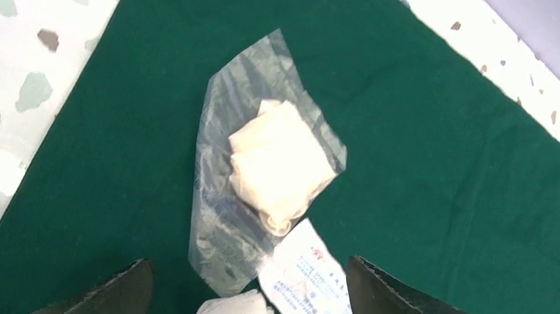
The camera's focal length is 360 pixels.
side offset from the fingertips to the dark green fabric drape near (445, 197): Right 156 millimetres.
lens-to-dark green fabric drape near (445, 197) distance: 300 millimetres.
